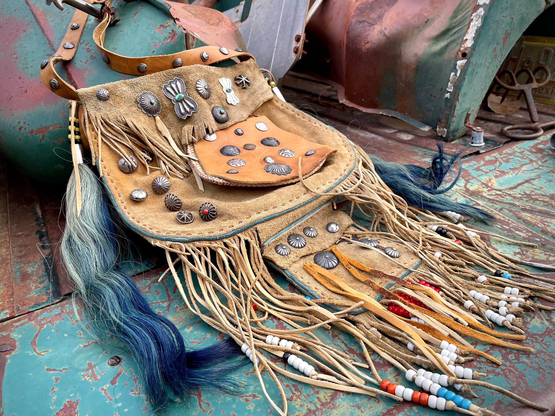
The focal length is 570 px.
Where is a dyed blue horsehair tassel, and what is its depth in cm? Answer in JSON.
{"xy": [427, 184], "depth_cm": 75.9}
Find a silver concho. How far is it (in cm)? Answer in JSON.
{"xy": [180, 97], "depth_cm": 72.3}
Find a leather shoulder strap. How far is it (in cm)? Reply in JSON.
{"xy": [125, 61], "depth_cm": 71.5}
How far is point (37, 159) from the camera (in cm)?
73.6
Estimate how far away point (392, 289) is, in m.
0.575
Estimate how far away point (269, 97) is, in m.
0.793
